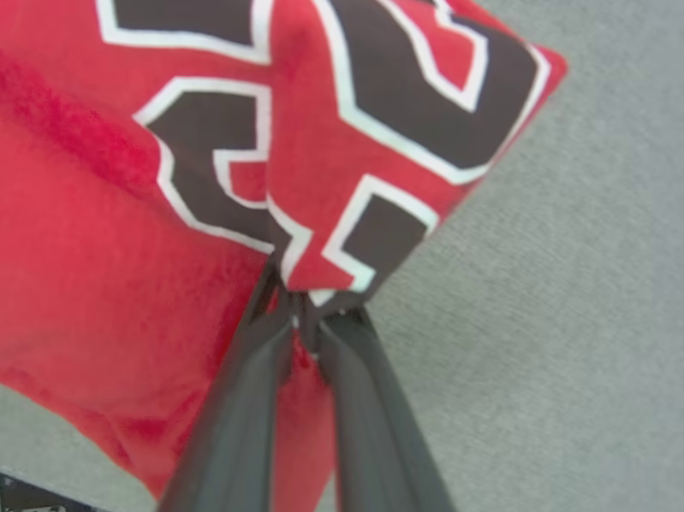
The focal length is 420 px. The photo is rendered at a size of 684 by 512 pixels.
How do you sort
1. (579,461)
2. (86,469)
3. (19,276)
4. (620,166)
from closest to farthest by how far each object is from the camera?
(19,276) < (86,469) < (620,166) < (579,461)

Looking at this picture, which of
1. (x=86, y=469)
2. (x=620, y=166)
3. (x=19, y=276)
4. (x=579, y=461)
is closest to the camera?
(x=19, y=276)

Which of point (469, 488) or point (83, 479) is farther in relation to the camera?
point (469, 488)

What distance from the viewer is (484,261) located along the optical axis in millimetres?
177

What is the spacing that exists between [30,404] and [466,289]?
0.173 m

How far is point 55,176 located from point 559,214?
19.0cm

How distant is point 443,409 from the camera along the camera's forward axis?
18.8 cm

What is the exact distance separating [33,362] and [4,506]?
0.343 metres

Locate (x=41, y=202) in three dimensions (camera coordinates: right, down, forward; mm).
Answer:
(-89, -16, 114)

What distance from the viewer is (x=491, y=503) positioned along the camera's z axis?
21.2 cm

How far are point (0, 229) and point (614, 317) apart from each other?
251 millimetres

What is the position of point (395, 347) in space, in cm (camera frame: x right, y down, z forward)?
(2.1, 3.6, 17.3)

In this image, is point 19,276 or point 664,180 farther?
point 664,180

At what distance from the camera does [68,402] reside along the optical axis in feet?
0.451

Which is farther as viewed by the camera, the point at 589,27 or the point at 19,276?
the point at 589,27

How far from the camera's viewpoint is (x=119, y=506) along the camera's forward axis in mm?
168

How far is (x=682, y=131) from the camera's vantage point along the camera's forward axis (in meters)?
0.204

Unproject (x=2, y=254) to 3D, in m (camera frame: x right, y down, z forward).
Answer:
(-0.102, 0.000, 0.115)

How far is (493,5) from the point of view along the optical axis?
0.520 ft

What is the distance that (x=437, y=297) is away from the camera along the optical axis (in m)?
0.174

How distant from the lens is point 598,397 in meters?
0.217

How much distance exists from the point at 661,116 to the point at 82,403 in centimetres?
26.8

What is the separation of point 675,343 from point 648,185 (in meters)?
0.087
